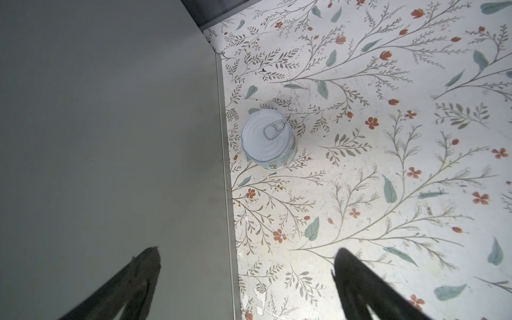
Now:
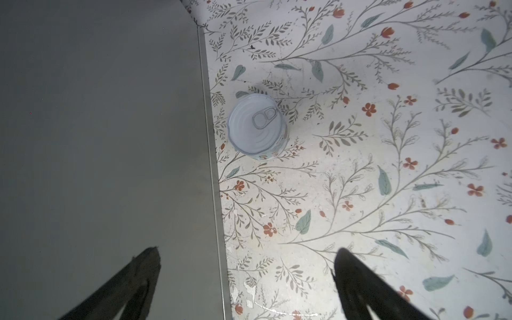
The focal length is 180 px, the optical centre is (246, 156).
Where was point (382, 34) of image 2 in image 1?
[380, 57]
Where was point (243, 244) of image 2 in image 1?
[253, 250]
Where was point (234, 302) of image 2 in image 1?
[244, 309]
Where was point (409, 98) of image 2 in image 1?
[409, 112]
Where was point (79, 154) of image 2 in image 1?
[125, 152]
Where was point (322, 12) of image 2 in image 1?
[325, 39]
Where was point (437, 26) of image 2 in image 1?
[431, 48]
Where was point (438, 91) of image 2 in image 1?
[436, 106]
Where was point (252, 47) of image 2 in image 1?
[263, 70]
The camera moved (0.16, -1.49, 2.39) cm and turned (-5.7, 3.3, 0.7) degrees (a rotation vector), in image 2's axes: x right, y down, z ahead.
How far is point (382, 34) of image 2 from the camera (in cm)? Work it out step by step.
Same point in image 1: (380, 57)
Lens distortion: small, but non-square pixels can throw off triangulation
Depth by eye ≈ 25.1 cm
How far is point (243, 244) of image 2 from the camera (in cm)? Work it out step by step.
Same point in image 1: (253, 250)
Lens distortion: small, but non-square pixels can throw off triangulation
Depth by eye ≈ 27.1 cm
